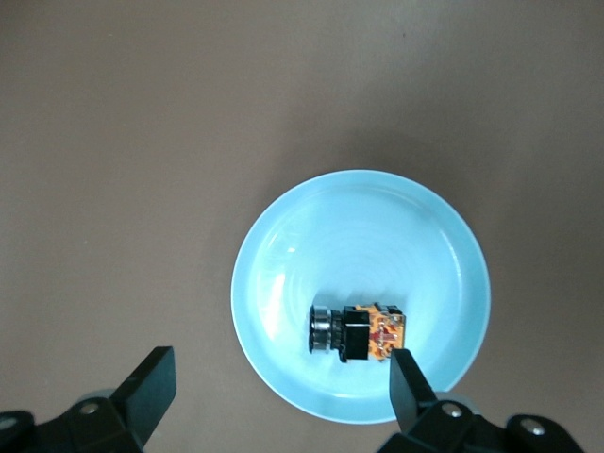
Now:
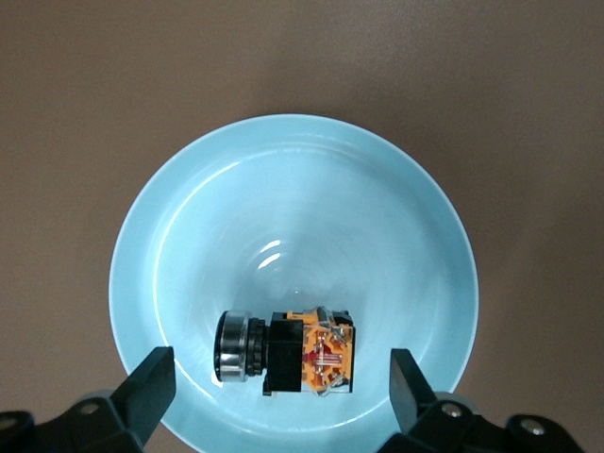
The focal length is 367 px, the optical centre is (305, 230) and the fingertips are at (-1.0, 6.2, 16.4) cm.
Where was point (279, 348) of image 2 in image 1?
[353, 329]
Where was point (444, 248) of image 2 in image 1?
[464, 260]
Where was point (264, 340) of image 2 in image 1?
[342, 324]
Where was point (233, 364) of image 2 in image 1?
[322, 341]
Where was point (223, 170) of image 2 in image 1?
[306, 207]
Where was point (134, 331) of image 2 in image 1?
[244, 319]
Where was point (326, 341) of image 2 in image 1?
[385, 325]
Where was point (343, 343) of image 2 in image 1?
[396, 327]
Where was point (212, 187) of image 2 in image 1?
[298, 218]
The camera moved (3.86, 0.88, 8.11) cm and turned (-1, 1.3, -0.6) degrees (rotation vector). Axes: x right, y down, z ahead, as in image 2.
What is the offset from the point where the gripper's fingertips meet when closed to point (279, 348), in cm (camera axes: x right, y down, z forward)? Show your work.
In image 1: (353, 329)
Lens distortion: small
With the camera's turn undone = (353, 329) rotated by (1, -1.3, 0.6) degrees = (343, 322)
Shift in x = 343 - 279 = 64 px
Pixels from centre = 343 - 305 = 38 px
Depth = (focal length * move right - pixels from centre * move ahead) / shift = (367 * 3.86 - 38 * 8.11) / 64 = (1416.62 - 308.18) / 64 = 1108.44 / 64 = 17.3 cm
Right of the camera = (x - centre x) * depth / focal length = (279 - 305) * 17.3 / 367 = -1.2 cm
Down from the camera = (y - centre y) * depth / focal length = (348 - 230) * 17.3 / 367 = 5.6 cm
From the fingertips = (right, down, depth) - fingertips = (-1.2, 5.6, 17.3) - (-1.0, 6.2, 16.4) = (-0.2, -0.6, 0.9) cm
Would the fingertips close on that exact spot? maybe
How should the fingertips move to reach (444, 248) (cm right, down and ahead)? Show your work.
In image 1: (464, 260)
Lens distortion: small, but there's too little parallax to triangulate reliably
Depth by eye: about 18.7 cm
Right of the camera = (x - centre x) * depth / focal length = (444 - 305) * 18.7 / 367 = 7.1 cm
Down from the camera = (y - centre y) * depth / focal length = (248 - 230) * 18.7 / 367 = 0.9 cm
From the fingertips = (right, down, depth) - fingertips = (7.1, 0.9, 18.7) - (-1.0, 6.2, 16.4) = (8.1, -5.3, 2.3) cm
Would the fingertips close on that exact spot? no
